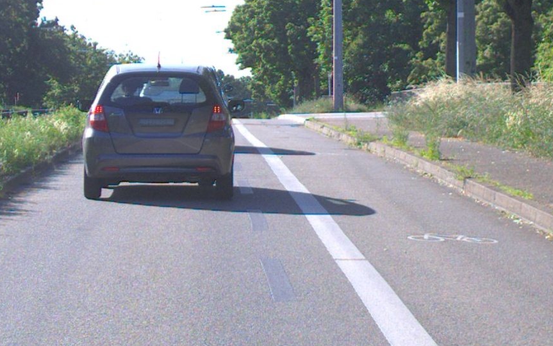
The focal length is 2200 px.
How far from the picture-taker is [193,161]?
23.2 meters

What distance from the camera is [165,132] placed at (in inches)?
912

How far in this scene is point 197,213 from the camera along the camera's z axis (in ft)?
69.6

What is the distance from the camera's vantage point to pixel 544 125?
35469 mm

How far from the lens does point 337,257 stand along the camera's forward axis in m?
16.8

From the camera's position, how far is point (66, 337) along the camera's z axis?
11.8 m

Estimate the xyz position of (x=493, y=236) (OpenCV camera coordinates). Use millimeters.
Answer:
(1913, 555, 19414)

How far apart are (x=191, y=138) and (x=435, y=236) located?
4.72 metres

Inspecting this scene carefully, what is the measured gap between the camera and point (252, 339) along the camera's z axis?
11827 mm

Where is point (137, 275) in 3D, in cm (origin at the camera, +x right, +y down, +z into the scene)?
(-96, 71, 1525)

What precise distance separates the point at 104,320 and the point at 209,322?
0.60 metres

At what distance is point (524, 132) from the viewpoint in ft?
120

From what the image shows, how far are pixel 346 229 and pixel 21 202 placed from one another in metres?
4.68

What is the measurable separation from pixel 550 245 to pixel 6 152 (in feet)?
28.9

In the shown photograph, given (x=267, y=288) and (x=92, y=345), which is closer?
(x=92, y=345)

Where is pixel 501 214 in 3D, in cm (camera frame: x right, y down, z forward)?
(227, 41, 2228)

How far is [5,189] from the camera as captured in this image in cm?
2330

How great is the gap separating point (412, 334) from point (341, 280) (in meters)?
2.77

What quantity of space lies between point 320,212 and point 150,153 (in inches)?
90.6
